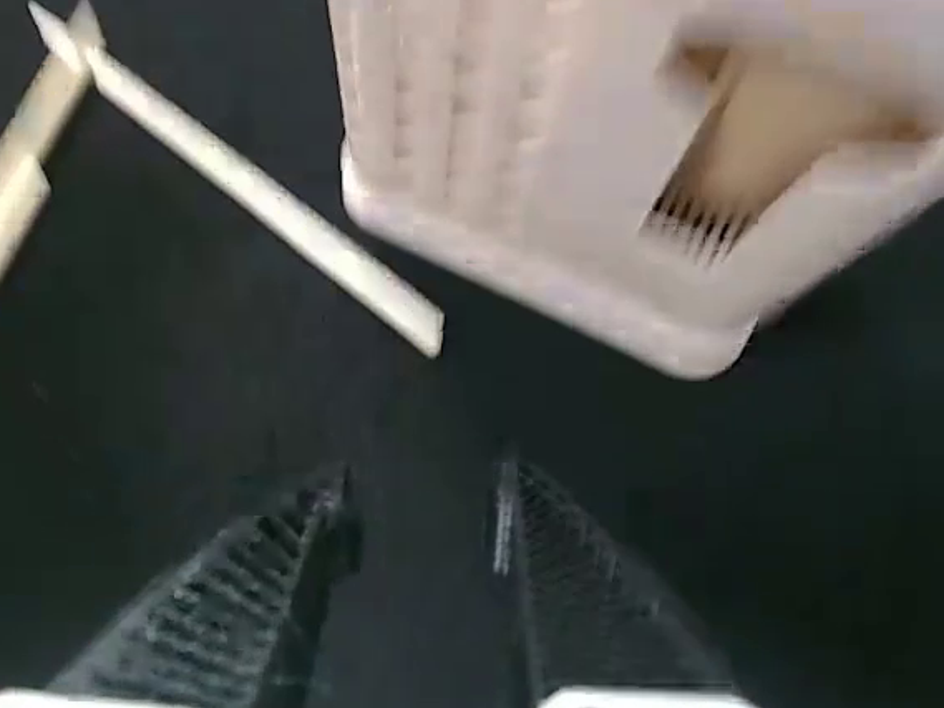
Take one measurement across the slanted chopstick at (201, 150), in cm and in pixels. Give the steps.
True size ~ 17.6 cm
Edge pixels: (31, 16), (442, 339)
Size in pixels = sqrt((442 - 31)**2 + (339 - 16)**2) = 523 px
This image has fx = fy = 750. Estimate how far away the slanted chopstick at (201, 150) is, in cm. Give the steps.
Distance from the camera = focal length * true size / size in pixels = 750 * 17.6 / 523 = 25.2 cm
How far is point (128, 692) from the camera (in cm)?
8.4
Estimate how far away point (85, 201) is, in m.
0.236
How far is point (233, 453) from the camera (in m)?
0.216
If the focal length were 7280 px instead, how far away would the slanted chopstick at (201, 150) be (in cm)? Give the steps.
Distance from the camera = focal length * true size / size in pixels = 7280 * 17.6 / 523 = 245.0 cm
